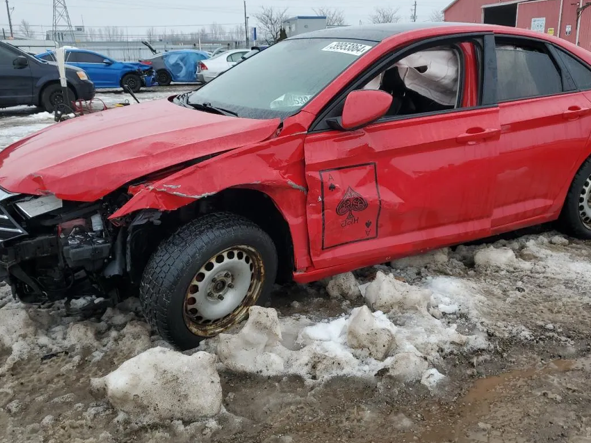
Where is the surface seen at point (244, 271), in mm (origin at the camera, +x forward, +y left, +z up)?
(2846, 266, -263)

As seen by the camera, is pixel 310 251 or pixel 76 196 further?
pixel 310 251

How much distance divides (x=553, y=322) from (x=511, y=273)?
65cm

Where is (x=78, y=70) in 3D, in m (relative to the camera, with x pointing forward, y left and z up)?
(11.58, 4.64, 3.23)

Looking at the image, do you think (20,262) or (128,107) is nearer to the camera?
(20,262)

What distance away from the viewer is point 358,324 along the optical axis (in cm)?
273

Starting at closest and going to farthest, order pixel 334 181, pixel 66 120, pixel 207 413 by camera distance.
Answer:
1. pixel 207 413
2. pixel 334 181
3. pixel 66 120

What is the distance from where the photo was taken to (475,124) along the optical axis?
10.8 feet

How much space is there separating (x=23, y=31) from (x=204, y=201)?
82267 millimetres

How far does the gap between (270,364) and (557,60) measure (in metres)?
2.99

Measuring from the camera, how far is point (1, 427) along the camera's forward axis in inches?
90.6

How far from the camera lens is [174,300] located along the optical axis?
2.58 metres

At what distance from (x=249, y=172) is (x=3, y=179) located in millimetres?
1233

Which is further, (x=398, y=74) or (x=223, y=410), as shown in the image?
(x=398, y=74)

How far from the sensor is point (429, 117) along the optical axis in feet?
10.4

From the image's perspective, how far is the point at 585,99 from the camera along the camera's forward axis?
12.4 ft

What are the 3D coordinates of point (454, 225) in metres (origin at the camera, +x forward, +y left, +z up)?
(3.43, -1.03, -0.03)

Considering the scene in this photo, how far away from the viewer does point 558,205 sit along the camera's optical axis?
12.8 feet

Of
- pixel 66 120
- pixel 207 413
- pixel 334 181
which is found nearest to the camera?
pixel 207 413

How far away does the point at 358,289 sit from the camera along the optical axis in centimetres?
336

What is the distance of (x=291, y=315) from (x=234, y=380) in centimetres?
67

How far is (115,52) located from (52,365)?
4450cm

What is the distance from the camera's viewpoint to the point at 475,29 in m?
3.41
